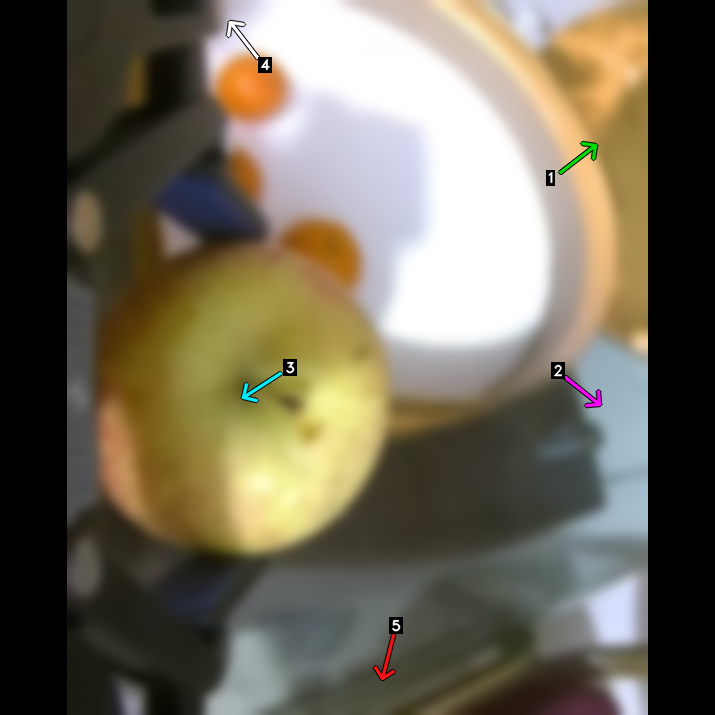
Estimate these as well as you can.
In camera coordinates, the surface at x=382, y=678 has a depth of 31.9 cm.
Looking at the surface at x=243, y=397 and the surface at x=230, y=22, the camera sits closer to the surface at x=243, y=397.
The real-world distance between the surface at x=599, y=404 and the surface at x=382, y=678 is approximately 29.1 cm.
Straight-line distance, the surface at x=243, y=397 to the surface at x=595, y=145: 43.4 cm.
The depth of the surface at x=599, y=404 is 47.2 cm.
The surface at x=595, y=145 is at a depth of 43.8 cm.
